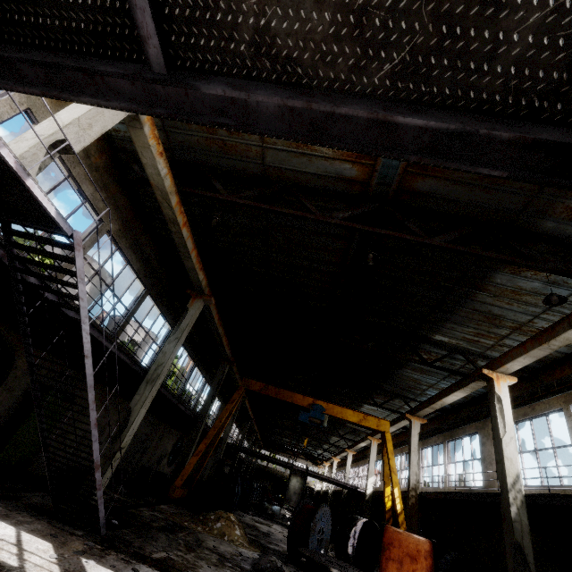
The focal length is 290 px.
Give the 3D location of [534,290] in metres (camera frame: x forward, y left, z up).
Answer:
(9.52, -8.28, -0.13)

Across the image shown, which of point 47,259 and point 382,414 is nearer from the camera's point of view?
point 47,259

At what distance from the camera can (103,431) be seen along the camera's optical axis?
42.2 ft

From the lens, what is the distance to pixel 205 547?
342 inches

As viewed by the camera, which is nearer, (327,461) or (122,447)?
(122,447)

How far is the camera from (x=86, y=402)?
37.5ft

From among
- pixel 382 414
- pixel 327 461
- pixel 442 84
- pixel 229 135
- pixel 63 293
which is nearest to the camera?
pixel 442 84

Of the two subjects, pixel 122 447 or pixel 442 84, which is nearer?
pixel 442 84

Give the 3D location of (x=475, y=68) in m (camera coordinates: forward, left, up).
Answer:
(1.48, -0.98, 1.13)

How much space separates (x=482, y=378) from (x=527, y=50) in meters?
12.6

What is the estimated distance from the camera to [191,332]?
19.4 metres

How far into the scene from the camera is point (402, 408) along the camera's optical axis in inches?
871

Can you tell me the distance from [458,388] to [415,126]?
1446 centimetres

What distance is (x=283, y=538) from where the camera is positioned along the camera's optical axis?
15.5 metres

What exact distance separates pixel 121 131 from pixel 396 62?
33.9 feet

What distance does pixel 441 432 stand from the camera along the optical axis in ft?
64.1

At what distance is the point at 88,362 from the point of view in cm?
495

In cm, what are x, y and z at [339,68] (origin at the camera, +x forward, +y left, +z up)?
(165, -31, 125)

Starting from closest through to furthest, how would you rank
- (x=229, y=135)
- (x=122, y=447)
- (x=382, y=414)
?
(x=229, y=135) → (x=122, y=447) → (x=382, y=414)

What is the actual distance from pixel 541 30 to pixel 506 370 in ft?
40.5

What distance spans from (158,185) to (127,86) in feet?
22.5

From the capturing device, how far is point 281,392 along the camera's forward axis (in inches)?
708

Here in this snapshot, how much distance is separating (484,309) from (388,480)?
36.9 feet
